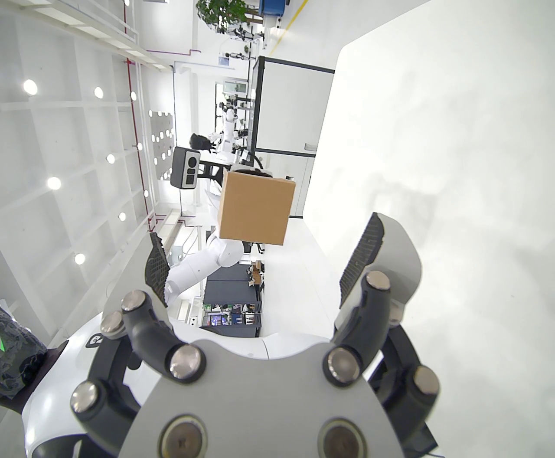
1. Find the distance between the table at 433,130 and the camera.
It's 0.32 metres away.
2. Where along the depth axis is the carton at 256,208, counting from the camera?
0.25 metres, roughly.
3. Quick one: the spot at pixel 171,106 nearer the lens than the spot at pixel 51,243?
no
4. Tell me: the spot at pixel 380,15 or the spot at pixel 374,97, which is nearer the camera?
The spot at pixel 374,97.
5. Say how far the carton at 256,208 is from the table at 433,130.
They're about 0.31 metres apart.
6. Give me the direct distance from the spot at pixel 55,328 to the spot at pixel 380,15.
About 7.56 metres apart.
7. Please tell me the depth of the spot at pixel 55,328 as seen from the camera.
Maybe 4.27 metres.
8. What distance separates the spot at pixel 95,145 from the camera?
5.03 metres.
